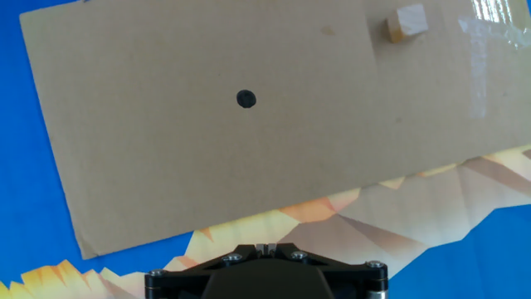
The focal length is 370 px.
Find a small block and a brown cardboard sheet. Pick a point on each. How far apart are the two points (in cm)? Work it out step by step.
Small block: at (406, 20), depth: about 41.0 cm
Brown cardboard sheet: at (375, 110), depth: about 44.2 cm
Offset across the image: about 9.8 cm
Depth offset = 44.2 - 41.0 = 3.2 cm
Total distance = sqrt(offset across the image^2 + depth offset^2) = sqrt(9.8^2 + 3.2^2) = 10.3 cm
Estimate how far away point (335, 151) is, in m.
0.44
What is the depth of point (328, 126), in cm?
44.1
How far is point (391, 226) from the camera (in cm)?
44.6
